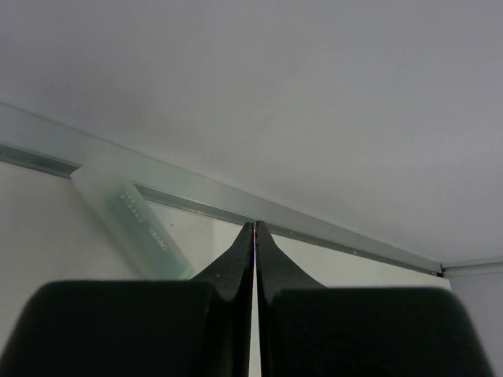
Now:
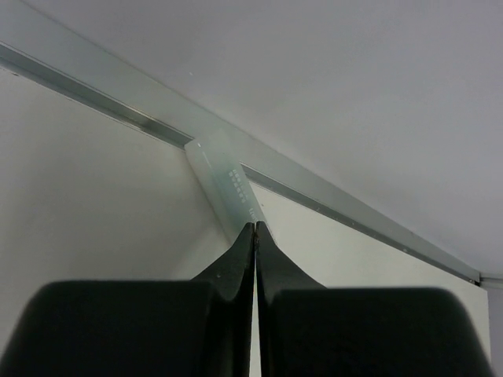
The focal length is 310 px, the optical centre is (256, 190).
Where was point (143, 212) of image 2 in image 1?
[18, 244]
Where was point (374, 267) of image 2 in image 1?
[315, 272]
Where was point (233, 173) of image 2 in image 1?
[126, 195]
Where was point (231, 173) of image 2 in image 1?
[123, 196]
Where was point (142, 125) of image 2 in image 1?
[20, 159]
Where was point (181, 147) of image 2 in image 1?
[67, 176]
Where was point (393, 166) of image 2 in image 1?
[303, 168]
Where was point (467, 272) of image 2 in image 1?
[427, 265]
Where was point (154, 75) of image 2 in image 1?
[33, 110]
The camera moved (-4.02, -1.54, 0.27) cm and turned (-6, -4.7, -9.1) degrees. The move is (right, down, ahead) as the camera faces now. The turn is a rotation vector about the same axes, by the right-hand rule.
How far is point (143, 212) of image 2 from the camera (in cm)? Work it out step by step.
Match in image 1: (18, 244)
Lens distortion: small
Without the rotation = (18, 244) rotated by (6, 4.7, 9.1) degrees = (55, 175)
Disparity in x = 55 - 143 = -88 px
Pixels from centre = 55 - 256 = -201 px
Depth = (focal length · move right - pixels from centre · move ahead) / disparity = (310 · (-4.02) - (-201) · 0.27) / (-88) = (-1246.2 - (-54.27)) / (-88) = -1191.93 / (-88) = 13.5 cm
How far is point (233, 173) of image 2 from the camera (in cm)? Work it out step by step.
Match in image 1: (126, 195)
Lens distortion: small
Without the rotation = (126, 195) rotated by (6, 4.7, 9.1) degrees = (157, 145)
Disparity in x = 157 - 233 = -76 px
Pixels from centre = 157 - 256 = -99 px
Depth = (focal length · move right - pixels from centre · move ahead) / disparity = (310 · (-4.02) - (-99) · 0.27) / (-76) = (-1246.2 - (-26.73)) / (-76) = -1219.47 / (-76) = 16.0 cm
